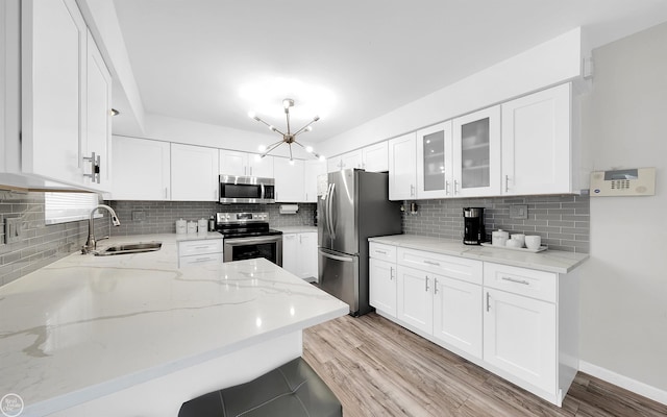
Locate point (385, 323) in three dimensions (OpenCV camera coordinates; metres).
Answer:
(0.58, 1.30, 2.76)

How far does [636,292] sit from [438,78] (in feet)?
7.31

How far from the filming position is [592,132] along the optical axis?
1.90 meters

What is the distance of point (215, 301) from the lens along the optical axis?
38.1 inches

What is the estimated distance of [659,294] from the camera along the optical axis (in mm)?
1648

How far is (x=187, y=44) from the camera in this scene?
178cm

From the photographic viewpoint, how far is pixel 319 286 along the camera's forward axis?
3.72m

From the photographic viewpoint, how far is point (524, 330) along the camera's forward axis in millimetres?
1690

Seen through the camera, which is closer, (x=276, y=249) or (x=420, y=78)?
(x=420, y=78)

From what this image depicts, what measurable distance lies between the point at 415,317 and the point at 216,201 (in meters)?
3.07

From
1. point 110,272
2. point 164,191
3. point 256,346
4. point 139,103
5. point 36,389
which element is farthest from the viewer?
point 164,191

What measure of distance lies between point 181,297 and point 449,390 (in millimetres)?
1887

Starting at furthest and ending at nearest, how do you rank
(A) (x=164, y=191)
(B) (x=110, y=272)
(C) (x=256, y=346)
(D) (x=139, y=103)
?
(A) (x=164, y=191) > (D) (x=139, y=103) > (B) (x=110, y=272) > (C) (x=256, y=346)

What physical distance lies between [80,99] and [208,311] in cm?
104

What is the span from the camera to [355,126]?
356cm

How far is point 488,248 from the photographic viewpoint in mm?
2211

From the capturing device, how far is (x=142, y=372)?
57cm

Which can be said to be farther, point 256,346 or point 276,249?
point 276,249

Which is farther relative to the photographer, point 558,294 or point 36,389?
point 558,294

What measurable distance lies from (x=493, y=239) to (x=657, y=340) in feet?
3.67

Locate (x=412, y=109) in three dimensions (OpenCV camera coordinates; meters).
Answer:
(0.90, -1.12, 2.77)

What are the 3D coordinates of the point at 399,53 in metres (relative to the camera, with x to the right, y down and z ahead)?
(0.52, -1.22, 1.92)

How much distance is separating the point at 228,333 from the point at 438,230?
2.73 m
